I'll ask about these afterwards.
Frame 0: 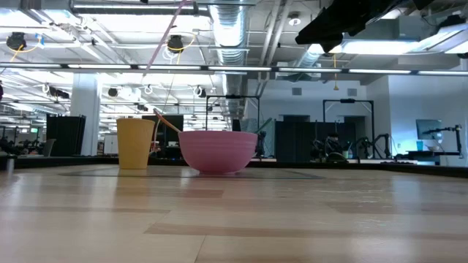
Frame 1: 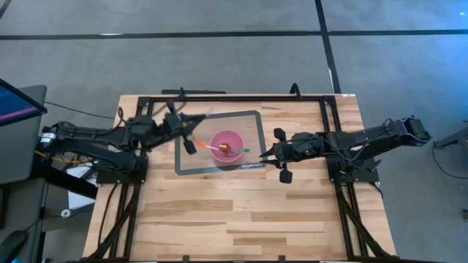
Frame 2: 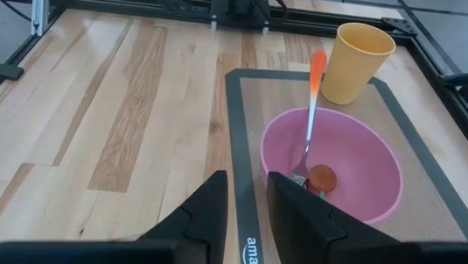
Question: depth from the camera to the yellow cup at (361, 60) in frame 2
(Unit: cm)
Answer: About 39.9 cm.

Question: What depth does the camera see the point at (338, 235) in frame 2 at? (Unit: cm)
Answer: The depth is 6.1 cm.

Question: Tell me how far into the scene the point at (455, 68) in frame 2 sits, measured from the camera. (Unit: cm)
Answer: Close to 227.6 cm.

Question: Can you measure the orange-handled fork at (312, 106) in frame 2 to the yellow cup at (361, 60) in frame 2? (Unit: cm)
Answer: Best guess: 11.8 cm.

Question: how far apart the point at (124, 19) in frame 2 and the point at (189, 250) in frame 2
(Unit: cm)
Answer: Just about 62.3 cm.

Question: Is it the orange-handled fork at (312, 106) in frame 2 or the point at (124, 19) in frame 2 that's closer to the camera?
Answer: Looks like the orange-handled fork at (312, 106) in frame 2.

